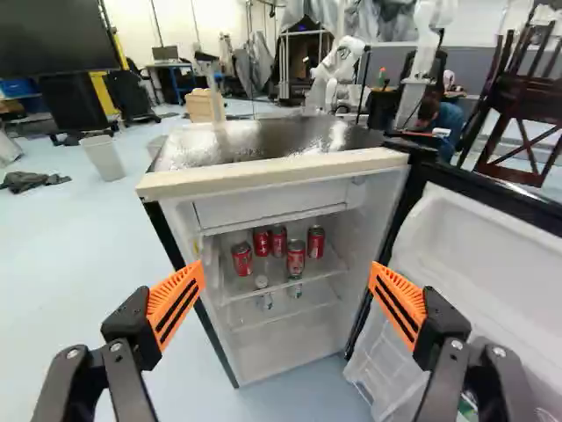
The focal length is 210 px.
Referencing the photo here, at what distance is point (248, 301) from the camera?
0.730 m

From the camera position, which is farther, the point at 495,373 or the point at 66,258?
the point at 66,258

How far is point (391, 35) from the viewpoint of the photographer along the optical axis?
3.164 metres

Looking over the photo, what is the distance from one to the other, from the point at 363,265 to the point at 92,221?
1.987 meters

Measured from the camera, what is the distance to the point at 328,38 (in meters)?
4.160

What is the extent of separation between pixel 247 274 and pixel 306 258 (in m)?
0.211

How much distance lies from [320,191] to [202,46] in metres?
8.506

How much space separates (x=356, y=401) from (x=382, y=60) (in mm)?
3584

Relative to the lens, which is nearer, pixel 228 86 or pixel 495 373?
pixel 495 373

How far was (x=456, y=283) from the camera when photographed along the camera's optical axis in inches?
13.76

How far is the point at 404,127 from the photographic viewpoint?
1496mm

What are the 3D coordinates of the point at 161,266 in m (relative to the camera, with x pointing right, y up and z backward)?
(-0.750, -0.274, -1.222)

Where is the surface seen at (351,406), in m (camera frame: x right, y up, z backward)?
(0.213, -0.639, -0.709)

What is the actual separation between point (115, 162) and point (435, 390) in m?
2.753

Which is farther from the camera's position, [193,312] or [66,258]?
[66,258]

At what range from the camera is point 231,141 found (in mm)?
427

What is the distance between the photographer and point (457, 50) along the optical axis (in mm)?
2682

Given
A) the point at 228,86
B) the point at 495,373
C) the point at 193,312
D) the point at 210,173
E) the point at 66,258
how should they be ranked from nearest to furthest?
the point at 495,373, the point at 210,173, the point at 193,312, the point at 66,258, the point at 228,86

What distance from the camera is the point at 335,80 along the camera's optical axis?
212.2cm

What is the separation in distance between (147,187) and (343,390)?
892 millimetres

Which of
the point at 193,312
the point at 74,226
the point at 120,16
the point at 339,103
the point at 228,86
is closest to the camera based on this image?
the point at 193,312

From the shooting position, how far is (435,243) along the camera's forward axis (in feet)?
1.233

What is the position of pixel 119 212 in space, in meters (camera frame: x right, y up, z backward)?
(-1.376, 0.062, -1.686)
